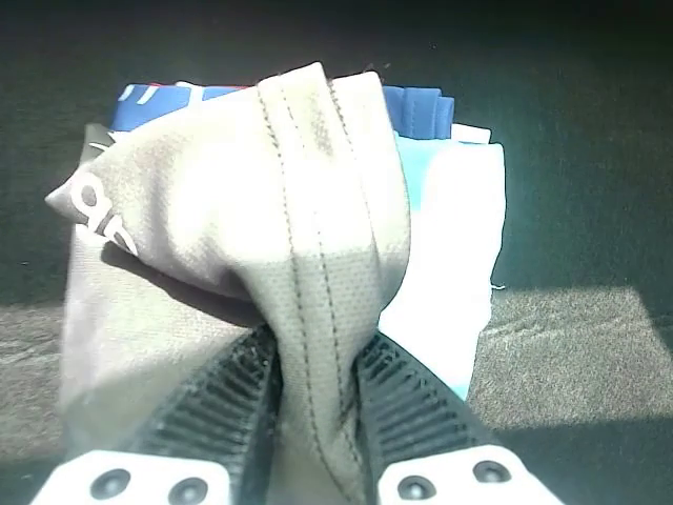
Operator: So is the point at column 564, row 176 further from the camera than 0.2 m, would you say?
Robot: Yes.
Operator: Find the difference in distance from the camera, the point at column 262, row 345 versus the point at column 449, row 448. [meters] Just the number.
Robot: 0.03
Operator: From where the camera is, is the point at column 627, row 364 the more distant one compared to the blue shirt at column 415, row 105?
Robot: Yes.
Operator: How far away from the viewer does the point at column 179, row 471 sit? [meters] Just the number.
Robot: 0.07
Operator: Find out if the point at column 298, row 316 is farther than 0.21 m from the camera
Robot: No.
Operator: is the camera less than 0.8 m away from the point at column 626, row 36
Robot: Yes.
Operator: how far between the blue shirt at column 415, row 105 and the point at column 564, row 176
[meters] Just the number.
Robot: 0.16
